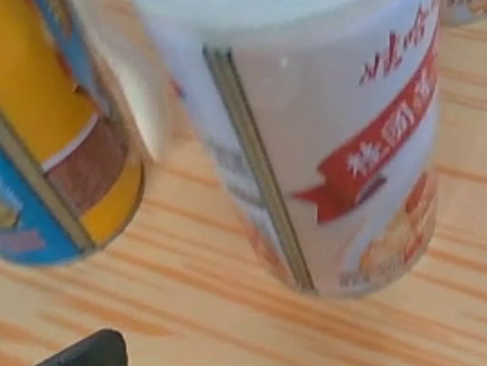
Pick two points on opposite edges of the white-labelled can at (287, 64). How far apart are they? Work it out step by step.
True size ≈ 5.8 cm
Edges: (166, 64), (435, 64)
Size in pixels = 435 - 166 = 269 px
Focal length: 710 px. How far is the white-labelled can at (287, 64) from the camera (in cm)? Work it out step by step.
Distance from the camera = focal length · true size / size in pixels = 710 · 5.8 / 269 = 15.3 cm
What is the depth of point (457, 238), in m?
0.23
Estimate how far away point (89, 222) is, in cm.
22.9
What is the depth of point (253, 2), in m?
0.12
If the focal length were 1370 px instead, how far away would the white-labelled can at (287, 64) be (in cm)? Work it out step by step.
Distance from the camera = focal length · true size / size in pixels = 1370 · 5.8 / 269 = 29.5 cm
